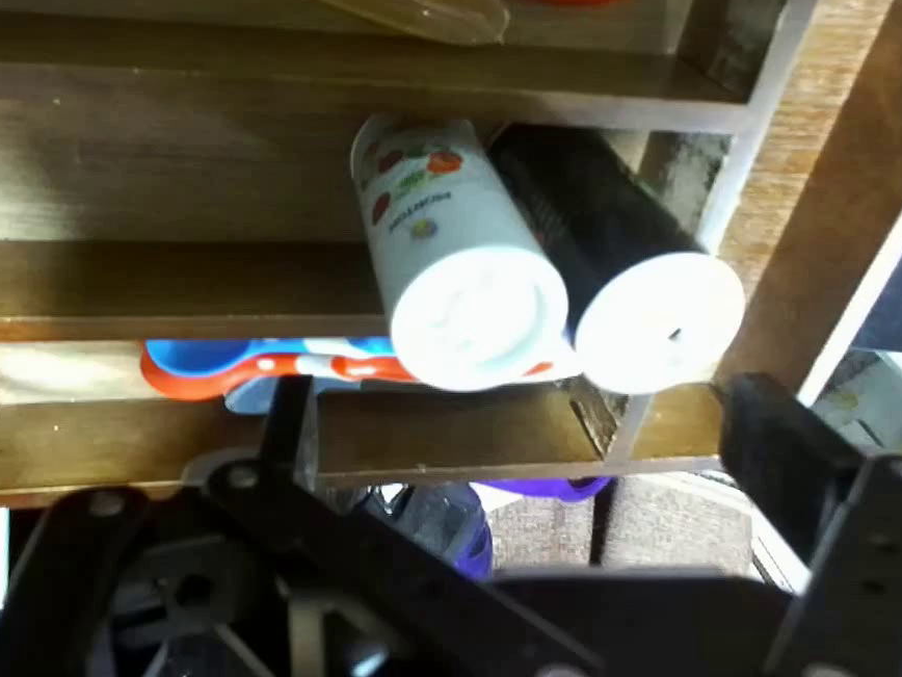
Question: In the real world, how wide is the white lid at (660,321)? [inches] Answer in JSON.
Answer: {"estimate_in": 1.6}

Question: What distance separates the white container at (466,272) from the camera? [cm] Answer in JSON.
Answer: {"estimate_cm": 16.8}

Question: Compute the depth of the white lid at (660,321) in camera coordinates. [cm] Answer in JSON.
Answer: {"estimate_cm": 18.5}

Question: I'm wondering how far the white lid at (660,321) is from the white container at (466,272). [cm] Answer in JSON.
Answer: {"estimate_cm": 5.3}

